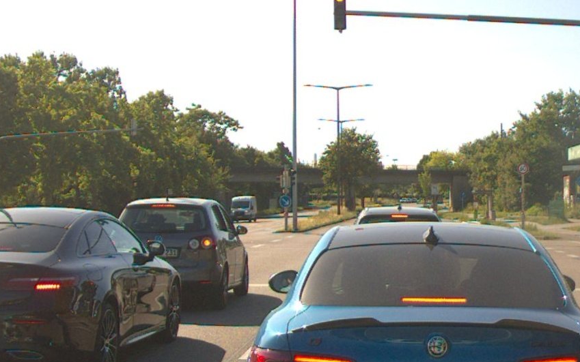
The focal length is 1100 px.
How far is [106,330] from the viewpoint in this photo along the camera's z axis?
30.7 ft

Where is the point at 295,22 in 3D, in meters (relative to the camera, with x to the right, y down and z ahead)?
(0.35, -8.42, 62.05)

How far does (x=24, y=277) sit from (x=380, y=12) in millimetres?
16955

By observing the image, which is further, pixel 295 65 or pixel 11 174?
pixel 11 174

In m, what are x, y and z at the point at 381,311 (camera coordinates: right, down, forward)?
(0.40, 0.55, 4.79)

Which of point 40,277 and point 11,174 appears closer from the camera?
point 40,277

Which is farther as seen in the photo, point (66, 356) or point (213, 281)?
point (213, 281)

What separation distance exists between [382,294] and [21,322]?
4743 millimetres

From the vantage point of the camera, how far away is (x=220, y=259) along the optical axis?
16.1 m

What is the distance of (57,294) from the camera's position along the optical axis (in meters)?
8.96

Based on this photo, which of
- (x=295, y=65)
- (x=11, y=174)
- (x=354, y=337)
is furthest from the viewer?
(x=11, y=174)

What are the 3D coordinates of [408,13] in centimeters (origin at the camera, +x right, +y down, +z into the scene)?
(264, -359, 2462)

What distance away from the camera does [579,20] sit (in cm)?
2422

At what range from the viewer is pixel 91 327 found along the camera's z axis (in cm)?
924

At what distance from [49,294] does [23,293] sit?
0.23m

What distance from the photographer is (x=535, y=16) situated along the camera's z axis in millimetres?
24253

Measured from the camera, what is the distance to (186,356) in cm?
1136

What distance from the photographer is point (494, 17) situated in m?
24.5

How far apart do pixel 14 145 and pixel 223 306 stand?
59285 millimetres

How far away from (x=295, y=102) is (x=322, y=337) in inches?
2262

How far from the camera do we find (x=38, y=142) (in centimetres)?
7451

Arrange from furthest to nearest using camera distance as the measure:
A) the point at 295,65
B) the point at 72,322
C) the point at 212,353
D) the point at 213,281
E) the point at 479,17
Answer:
the point at 295,65 > the point at 479,17 > the point at 213,281 > the point at 212,353 > the point at 72,322

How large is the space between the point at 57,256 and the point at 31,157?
66354 millimetres
